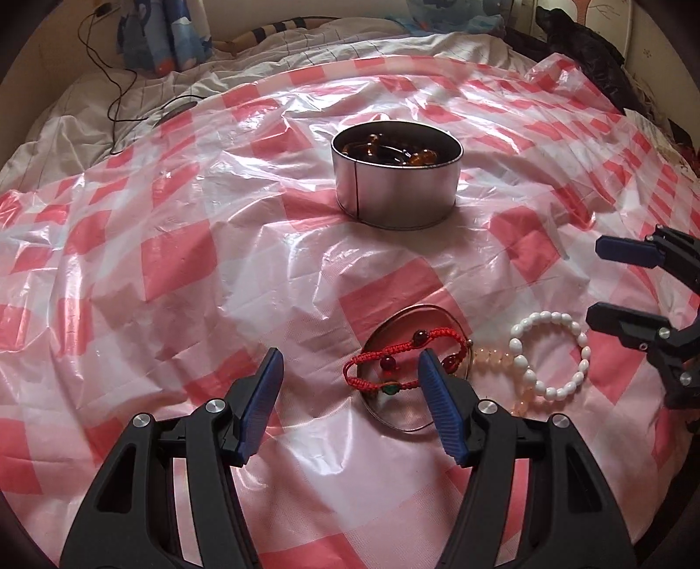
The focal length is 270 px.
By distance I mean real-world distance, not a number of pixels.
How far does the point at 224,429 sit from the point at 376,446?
73 millimetres

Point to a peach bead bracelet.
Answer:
[493,360]

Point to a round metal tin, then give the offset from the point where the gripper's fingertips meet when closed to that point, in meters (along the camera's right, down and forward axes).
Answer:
(395, 180), offset (0.030, -0.100, 0.026)

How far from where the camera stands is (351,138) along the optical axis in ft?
0.653

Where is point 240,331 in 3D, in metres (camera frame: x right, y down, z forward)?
(-0.058, 0.025, 0.136)

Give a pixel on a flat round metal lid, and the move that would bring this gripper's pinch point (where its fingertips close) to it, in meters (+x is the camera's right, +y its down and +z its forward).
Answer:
(407, 412), offset (0.030, 0.027, -0.010)

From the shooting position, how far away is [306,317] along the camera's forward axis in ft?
0.453

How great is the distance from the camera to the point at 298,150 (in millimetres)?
230

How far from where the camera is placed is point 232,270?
152 mm

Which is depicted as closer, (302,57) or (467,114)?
(467,114)

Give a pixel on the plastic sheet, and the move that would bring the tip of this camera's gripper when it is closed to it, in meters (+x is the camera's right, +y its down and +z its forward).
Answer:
(175,262), offset (-0.111, -0.050, 0.018)

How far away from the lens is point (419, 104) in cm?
30.6

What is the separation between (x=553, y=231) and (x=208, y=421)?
0.816ft

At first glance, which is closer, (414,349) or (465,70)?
(414,349)

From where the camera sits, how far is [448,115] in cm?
29.2

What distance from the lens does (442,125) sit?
26.8 cm

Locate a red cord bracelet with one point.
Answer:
(403, 356)

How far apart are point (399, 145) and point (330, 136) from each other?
3.23 inches

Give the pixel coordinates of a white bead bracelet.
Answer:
[549,354]

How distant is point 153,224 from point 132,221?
0.044 m

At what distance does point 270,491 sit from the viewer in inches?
3.80

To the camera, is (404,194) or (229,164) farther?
(229,164)

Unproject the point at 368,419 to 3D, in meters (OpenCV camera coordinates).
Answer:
(0.010, 0.064, 0.119)
